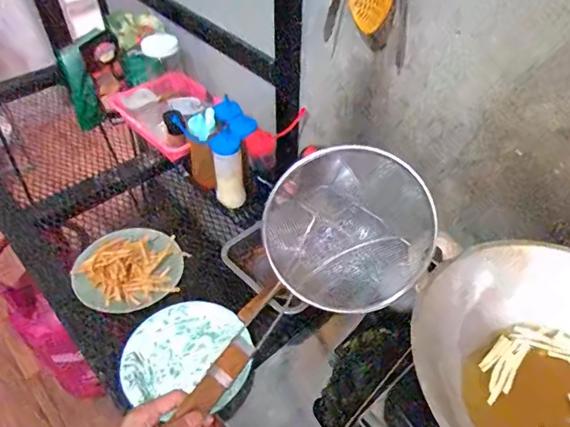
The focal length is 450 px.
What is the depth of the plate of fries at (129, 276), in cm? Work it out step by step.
Edge pixels: (70, 271), (183, 271)
Real span ≈ 22.8 cm
Span in pixels = 183 - 70 = 113 px
Depth = focal length * real span / span in pixels = 450 * 22.8 / 113 = 90.8 cm
